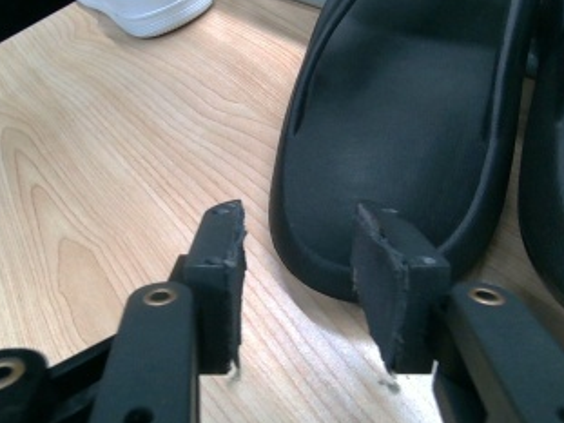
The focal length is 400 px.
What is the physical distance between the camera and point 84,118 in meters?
0.276

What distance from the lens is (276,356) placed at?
0.487 ft

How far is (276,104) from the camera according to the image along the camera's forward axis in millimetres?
238

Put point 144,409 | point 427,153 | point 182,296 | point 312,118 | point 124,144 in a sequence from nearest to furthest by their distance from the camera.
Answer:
point 144,409 < point 182,296 < point 427,153 < point 312,118 < point 124,144

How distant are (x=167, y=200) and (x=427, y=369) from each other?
16.3 centimetres

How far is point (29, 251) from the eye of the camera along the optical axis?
0.685ft

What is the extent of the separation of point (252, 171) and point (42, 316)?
0.124m

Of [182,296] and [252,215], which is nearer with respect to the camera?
[182,296]

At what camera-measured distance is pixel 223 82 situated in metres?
0.265

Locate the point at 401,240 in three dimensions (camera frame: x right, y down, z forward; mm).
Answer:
(25, 6, 82)

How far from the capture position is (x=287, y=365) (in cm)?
14.5

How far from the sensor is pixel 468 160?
14.8 centimetres

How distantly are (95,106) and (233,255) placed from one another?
0.836 feet

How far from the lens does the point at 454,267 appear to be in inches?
5.25

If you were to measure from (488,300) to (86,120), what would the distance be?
281mm

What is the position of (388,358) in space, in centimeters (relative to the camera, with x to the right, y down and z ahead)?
(2.2, 3.0, 8.1)

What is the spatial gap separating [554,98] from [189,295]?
13.6cm

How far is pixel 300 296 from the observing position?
161 millimetres

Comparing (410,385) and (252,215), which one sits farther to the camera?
(252,215)

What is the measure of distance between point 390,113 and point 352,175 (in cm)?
3.6

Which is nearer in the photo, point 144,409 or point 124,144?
point 144,409

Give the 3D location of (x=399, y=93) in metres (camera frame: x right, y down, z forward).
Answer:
(0.053, -0.053, 0.178)

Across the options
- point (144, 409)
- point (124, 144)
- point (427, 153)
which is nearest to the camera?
point (144, 409)
